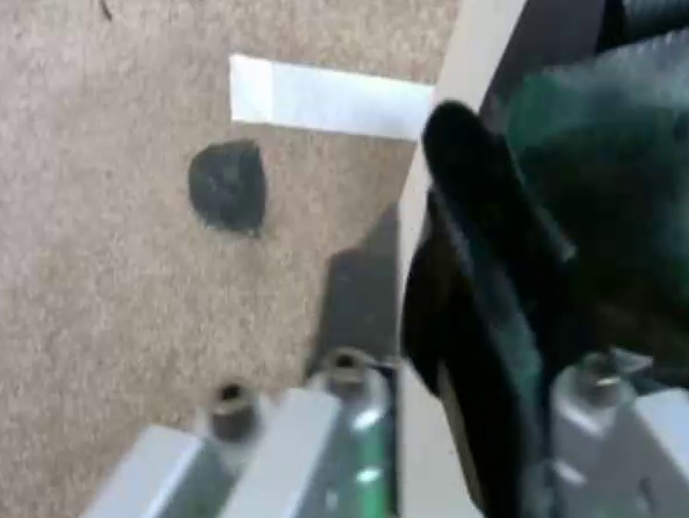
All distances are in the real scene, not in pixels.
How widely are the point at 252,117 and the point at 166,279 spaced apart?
11.2 cm

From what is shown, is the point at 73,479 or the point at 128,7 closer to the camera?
the point at 73,479

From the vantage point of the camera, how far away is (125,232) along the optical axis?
1.117 ft

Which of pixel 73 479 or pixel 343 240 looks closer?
pixel 73 479

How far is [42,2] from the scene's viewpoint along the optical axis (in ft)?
1.289

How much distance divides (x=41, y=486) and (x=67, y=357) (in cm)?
5.0

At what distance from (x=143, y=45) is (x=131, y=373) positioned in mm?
183

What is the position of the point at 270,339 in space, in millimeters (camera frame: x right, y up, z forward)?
(-42, -36, 337)

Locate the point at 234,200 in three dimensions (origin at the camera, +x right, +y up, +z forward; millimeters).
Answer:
(-69, 28, 370)

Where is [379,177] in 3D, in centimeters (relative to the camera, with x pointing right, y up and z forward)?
(2.7, 4.4, 41.0)

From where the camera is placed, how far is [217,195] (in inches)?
14.47

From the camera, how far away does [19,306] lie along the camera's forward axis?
30.8 centimetres

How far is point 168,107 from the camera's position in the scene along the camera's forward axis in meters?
0.386

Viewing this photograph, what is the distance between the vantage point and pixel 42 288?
0.314 metres

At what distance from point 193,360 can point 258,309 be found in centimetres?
4.4

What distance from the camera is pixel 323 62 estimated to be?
1.449 feet

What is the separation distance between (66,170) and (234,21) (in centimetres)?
15.3

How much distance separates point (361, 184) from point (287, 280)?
8.4 centimetres

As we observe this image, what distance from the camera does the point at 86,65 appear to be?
0.382 metres

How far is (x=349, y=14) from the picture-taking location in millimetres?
473

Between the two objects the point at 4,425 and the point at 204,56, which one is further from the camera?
the point at 204,56
